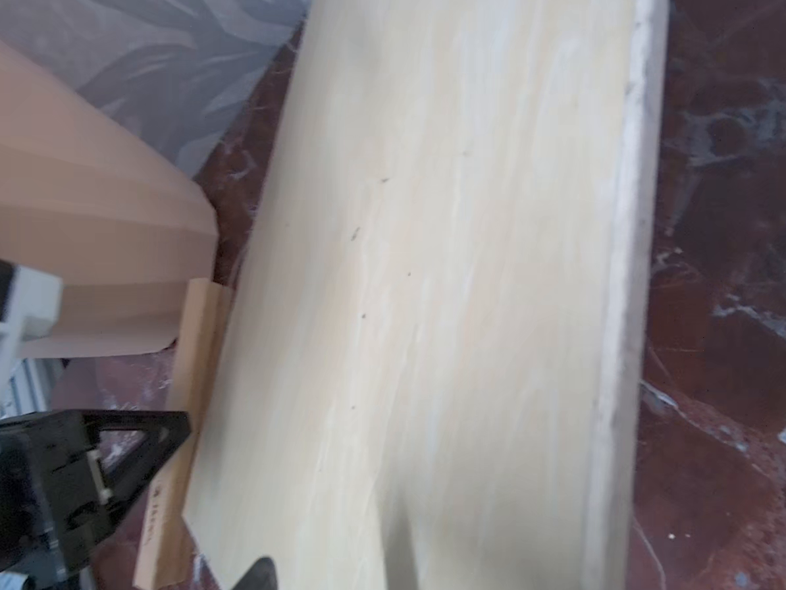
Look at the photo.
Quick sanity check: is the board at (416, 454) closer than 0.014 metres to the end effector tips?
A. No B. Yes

A

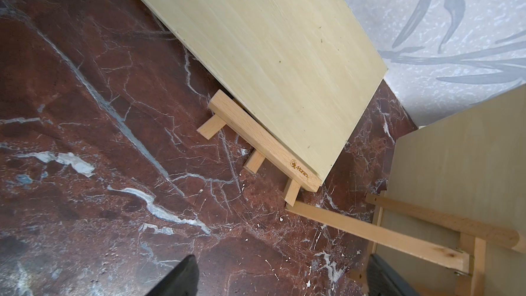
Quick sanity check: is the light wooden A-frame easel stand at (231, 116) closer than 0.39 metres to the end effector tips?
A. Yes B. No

A

